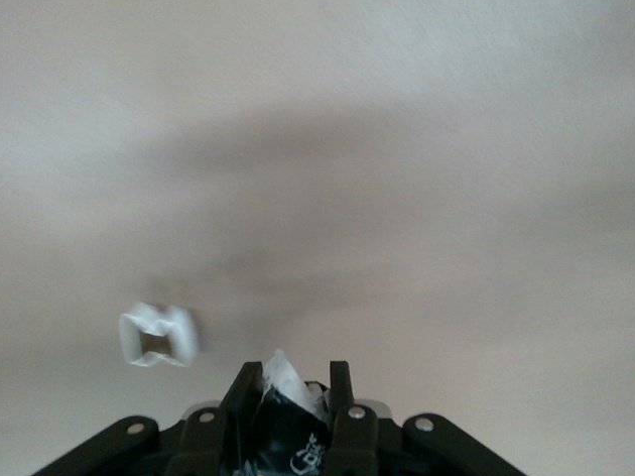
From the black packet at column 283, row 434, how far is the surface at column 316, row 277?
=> The distance is about 15.2 cm.
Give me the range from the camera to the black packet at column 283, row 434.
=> Maybe 12.4 cm.
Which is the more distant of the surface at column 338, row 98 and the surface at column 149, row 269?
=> The surface at column 149, row 269.
